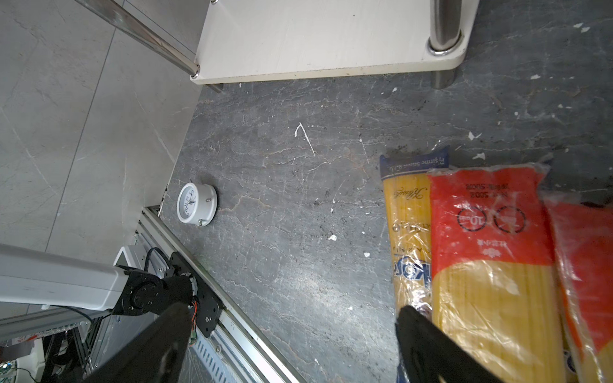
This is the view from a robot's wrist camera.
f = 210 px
Question: Measure the gap from the fingertips to the white board at (265, 39). Use millimeters.
Answer: 403

Question: Which way is the white clock at (196, 202) from the fingertips, left or right, and how far? Use millimeters.
Answer: 188 left

Question: Teleop check — nudging the hand 700 millimeters forward, would it still be short of the white clock at (196, 202)? True or false?
Answer: False

Question: Would lining up on the pasta pack at (495, 307) mean heading right? True or false?
Answer: True

